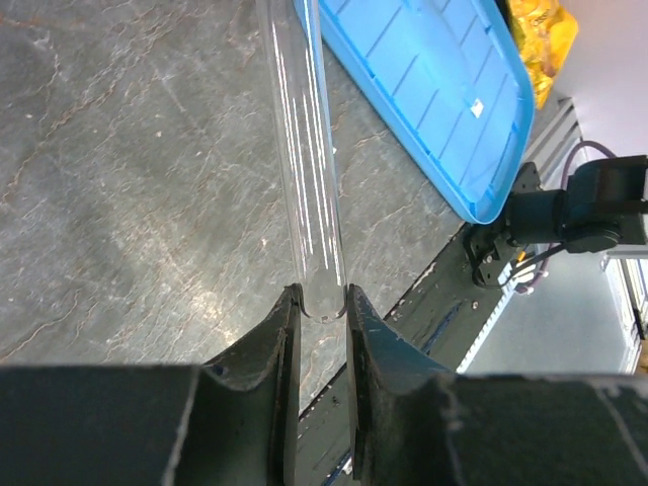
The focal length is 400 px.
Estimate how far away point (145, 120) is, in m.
0.233
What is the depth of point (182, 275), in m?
0.245
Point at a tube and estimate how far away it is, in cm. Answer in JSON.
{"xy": [289, 22], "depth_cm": 11.6}
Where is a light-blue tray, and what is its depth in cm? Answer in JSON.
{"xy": [437, 65], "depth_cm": 40.4}
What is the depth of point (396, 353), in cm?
8.4
